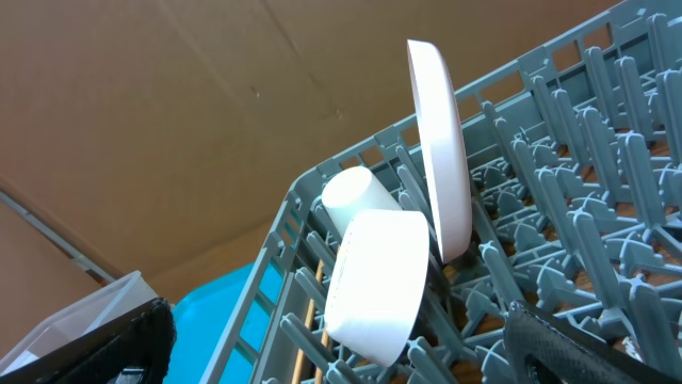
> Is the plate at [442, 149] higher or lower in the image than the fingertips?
higher
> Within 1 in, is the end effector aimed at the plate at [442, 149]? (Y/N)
N
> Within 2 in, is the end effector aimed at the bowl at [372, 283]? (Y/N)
N
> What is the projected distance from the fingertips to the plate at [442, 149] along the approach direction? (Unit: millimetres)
about 118 mm
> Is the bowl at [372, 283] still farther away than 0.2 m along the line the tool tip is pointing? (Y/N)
N
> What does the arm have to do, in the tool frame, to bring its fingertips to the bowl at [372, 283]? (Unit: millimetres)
right by 22 mm, down by 78 mm, forward by 110 mm
